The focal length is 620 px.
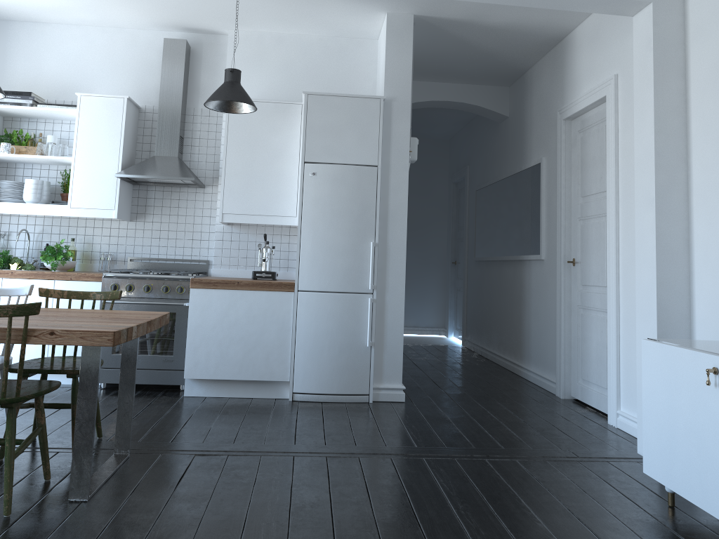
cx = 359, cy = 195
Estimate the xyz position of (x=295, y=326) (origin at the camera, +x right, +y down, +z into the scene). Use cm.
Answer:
(-49, 99, 468)

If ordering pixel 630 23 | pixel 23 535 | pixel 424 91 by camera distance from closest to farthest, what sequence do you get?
1. pixel 23 535
2. pixel 630 23
3. pixel 424 91

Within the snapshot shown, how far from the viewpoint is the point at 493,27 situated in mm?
5308

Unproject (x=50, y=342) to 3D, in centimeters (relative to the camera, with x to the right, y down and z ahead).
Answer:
(-125, 59, 250)

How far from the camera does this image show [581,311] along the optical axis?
501 centimetres

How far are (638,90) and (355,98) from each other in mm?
2074

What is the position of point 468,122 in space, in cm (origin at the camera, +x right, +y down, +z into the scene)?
(155, -104, 875)

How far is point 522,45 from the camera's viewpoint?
225 inches

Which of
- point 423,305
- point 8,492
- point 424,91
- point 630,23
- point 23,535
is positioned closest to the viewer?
point 23,535

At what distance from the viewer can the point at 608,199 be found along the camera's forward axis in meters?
4.46

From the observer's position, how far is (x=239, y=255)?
5390mm

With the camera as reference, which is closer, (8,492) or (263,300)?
(8,492)

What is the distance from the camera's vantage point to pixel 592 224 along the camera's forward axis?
16.0 feet

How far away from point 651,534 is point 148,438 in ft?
8.48

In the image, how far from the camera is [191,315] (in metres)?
4.63

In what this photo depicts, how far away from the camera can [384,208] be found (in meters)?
4.90

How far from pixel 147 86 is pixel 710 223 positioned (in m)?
4.60

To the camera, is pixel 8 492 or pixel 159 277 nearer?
pixel 8 492

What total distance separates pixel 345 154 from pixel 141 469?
2662mm

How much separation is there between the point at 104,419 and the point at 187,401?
26.9 inches

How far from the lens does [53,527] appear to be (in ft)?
7.64

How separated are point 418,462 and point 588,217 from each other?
2.58 m
